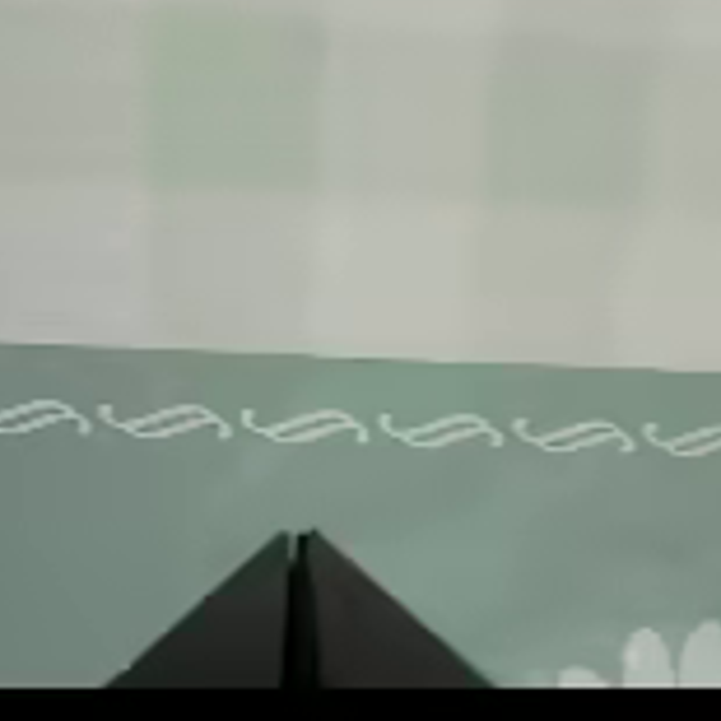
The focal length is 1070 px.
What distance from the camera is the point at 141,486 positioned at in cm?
28.3

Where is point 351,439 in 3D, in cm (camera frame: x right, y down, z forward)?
(-0.3, 2.1, 28.9)

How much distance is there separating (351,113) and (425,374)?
72 millimetres

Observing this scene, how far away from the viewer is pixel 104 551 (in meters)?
0.29

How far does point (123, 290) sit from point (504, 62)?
0.362 feet

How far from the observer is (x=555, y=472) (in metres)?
0.30

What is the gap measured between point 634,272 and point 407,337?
0.206ft

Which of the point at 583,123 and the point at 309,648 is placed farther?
the point at 583,123

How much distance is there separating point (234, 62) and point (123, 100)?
2.8 centimetres

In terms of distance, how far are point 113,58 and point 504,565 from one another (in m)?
0.17

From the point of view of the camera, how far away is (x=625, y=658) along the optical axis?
323 mm

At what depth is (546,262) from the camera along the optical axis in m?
0.28

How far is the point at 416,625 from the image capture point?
0.499 ft

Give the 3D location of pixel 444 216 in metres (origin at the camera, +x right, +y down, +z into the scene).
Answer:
(0.021, -0.037, 0.274)

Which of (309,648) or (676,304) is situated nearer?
(309,648)

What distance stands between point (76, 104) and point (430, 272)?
98mm

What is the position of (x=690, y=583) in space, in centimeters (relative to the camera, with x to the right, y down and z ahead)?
(9.6, 6.5, 32.0)

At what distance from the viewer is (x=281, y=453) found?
0.940 ft

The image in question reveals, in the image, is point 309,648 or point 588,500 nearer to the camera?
point 309,648

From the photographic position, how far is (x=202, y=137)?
258 millimetres

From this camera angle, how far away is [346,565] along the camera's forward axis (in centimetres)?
17.8
